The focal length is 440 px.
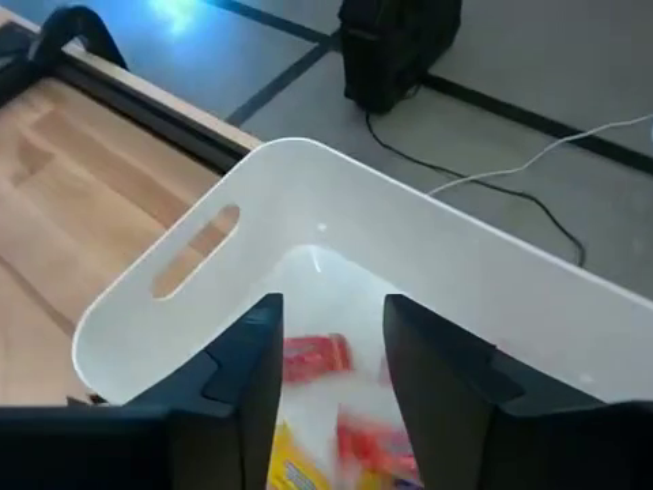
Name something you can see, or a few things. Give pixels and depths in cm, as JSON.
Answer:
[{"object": "white bin", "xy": [415, 285], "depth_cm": 23.3}]

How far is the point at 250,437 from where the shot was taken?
62 mm

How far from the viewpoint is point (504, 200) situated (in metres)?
1.311

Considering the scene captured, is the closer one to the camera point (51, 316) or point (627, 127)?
point (51, 316)

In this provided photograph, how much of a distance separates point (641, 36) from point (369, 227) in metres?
1.965

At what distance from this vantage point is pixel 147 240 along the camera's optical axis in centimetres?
28.1

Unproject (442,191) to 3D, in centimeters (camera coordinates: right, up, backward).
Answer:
(34.8, 16.1, -134.6)

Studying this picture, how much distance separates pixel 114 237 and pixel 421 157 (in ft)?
4.110

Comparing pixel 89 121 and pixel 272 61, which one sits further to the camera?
pixel 272 61

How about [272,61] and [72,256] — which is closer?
[72,256]

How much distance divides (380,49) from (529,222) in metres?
0.660

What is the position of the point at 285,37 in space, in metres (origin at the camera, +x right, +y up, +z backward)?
(-0.175, 0.867, -1.835)

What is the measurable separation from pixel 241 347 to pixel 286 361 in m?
0.153

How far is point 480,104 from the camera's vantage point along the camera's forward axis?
153.1cm

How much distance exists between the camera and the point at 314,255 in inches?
10.22

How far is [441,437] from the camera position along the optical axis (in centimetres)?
7.8

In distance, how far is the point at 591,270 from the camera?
117.2cm

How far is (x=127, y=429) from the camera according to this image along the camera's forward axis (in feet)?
0.108
